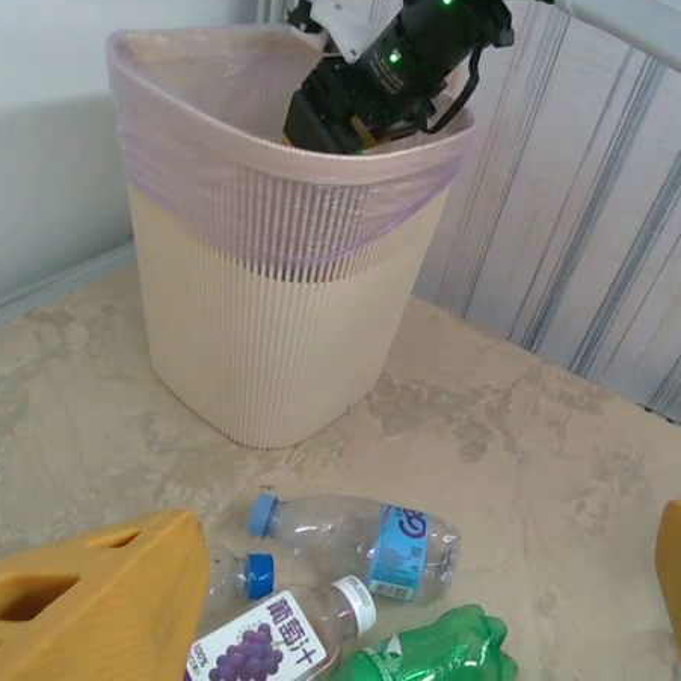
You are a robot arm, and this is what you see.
Someone who gets it right says the grape-label bottle at pixel x=263, y=639 is on which side of the gripper in the camera view, left or right? Left
To tow the green bottle at pixel x=435, y=650 farther from the grape-label bottle at pixel x=263, y=639, which way should the robot drag it, right or left? Right
